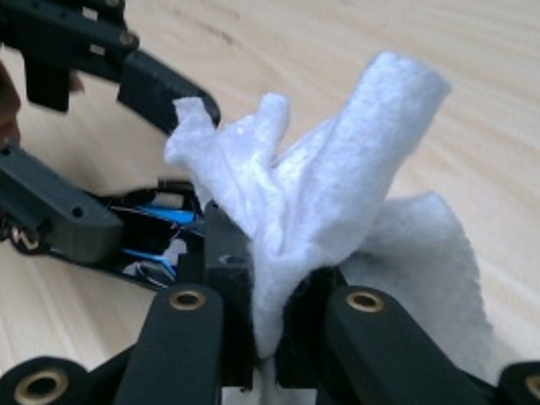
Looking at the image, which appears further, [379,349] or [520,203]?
[520,203]

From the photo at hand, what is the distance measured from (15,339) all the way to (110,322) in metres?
0.043

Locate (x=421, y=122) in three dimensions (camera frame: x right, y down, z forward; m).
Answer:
(0.026, -0.014, 0.080)

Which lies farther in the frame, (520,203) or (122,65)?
(520,203)

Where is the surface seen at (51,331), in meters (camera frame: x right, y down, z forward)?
(-0.092, 0.055, 0.175)

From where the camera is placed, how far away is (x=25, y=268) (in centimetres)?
19.9

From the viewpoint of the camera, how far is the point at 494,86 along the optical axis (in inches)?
9.30

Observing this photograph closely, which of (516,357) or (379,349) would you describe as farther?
(516,357)

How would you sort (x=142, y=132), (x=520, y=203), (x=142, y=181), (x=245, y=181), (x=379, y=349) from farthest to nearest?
(x=142, y=132), (x=142, y=181), (x=520, y=203), (x=245, y=181), (x=379, y=349)

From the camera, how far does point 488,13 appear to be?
279mm

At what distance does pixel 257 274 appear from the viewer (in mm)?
81

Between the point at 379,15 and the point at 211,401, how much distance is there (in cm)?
29.9

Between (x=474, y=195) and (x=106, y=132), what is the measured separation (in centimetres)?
20.0

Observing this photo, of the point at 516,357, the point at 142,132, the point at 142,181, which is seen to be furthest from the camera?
the point at 142,132

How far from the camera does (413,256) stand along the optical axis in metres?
0.099

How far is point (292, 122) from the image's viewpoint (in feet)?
0.789

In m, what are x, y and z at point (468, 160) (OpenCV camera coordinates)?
(0.085, -0.018, 0.206)

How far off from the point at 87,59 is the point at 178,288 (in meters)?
0.123

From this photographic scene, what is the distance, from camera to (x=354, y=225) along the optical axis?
82 mm

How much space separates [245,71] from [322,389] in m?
0.236

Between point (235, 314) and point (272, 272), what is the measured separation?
1.0cm

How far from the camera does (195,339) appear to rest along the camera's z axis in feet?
0.195

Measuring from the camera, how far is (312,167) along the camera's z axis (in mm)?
84
